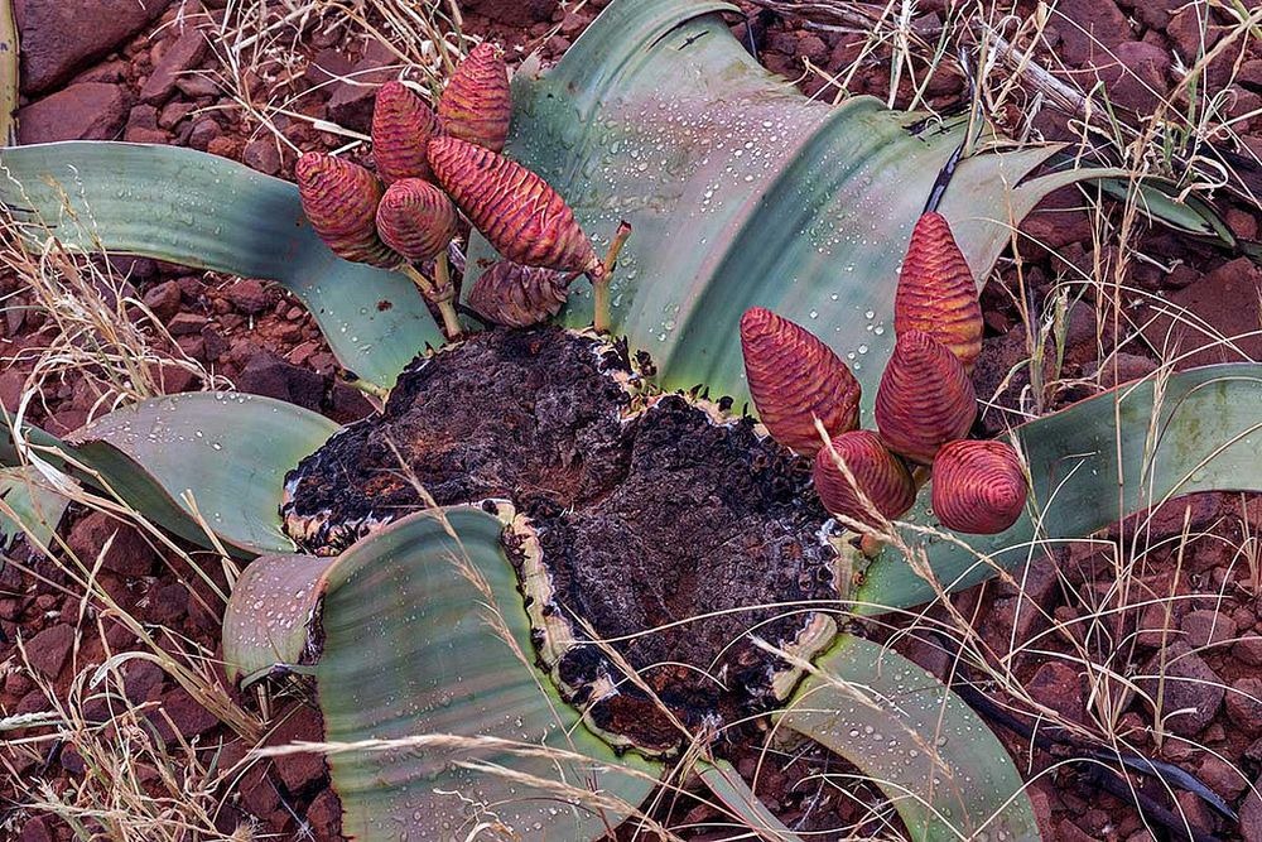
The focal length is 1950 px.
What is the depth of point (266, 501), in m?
0.634
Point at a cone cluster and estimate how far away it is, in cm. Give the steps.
Position in the image: (900, 407)
Opposite edges: (761, 308), (973, 533)
Size in pixels = √((973 − 761)² + (533 − 308)²) = 309 px
Actual size ≈ 8.6 cm
Distance from the camera = focal length × actual size / size in pixels = 1950 × 8.6 / 309 = 54.3 cm
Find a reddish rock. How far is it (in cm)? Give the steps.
Position in the image: (75, 114)
Opposite edges: (18, 126), (130, 102)
Size in pixels = √((130 − 18)² + (126 − 102)²) = 115 px
Actual size ≈ 5.0 cm
Distance from the camera = focal length × actual size / size in pixels = 1950 × 5.0 / 115 = 84.8 cm
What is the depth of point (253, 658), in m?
0.527
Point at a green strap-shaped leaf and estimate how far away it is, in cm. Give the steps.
Position in the image: (205, 461)
Opposite edges: (68, 448), (316, 448)
Size in pixels = 316 − 68 = 248 px
Actual size ≈ 7.9 cm
Distance from the camera = focal length × actual size / size in pixels = 1950 × 7.9 / 248 = 62.1 cm
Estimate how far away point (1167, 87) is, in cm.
75.2
